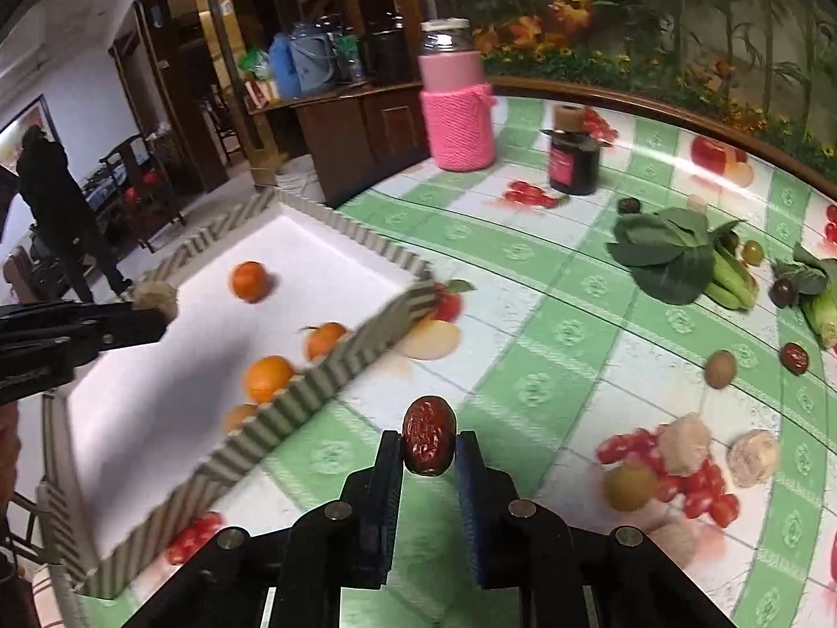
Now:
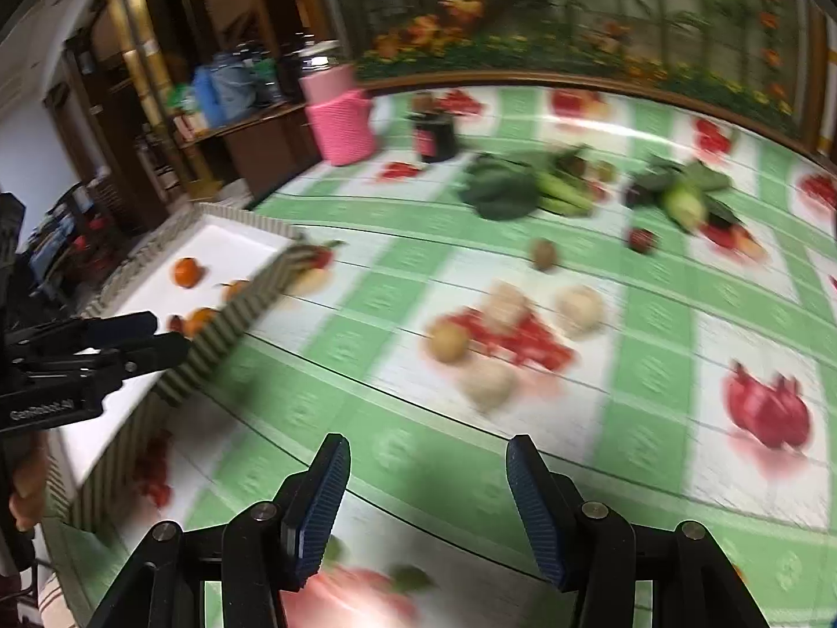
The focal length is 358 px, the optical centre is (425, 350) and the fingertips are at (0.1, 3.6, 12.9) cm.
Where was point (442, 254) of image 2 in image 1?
[604, 337]
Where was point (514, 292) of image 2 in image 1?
[704, 428]
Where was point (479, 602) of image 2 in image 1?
out of view
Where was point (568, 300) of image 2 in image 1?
[753, 447]
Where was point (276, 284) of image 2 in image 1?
[385, 337]
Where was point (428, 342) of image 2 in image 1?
[601, 476]
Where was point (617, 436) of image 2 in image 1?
[754, 597]
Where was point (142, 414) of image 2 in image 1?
[184, 496]
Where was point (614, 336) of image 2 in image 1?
[771, 483]
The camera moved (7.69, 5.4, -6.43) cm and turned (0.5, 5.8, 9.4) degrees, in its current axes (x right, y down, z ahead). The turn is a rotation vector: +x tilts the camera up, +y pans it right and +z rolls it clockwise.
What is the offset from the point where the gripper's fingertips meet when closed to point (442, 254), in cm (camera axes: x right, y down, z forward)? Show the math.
Same point in image 1: (604, 337)
Lens distortion: too large to triangulate
Depth: about 28.1 cm
Right of the camera: about 1.3 cm
Down from the camera: about -7.7 cm
From the fingertips = (right, down, depth) - fingertips = (1.3, -7.7, 28.1) - (0.1, 3.6, 12.9) = (1.2, -11.3, 15.2) cm
Would the fingertips close on that exact spot? no
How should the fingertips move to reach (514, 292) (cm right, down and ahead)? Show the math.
Same point in image 1: (704, 428)
Lens distortion: too large to triangulate
Depth: about 21.6 cm
Right of the camera: about 5.5 cm
Down from the camera: about -3.6 cm
From the fingertips = (right, down, depth) - fingertips = (5.5, -3.6, 21.6) - (0.1, 3.6, 12.9) = (5.4, -7.2, 8.7) cm
Would the fingertips close on that exact spot? no
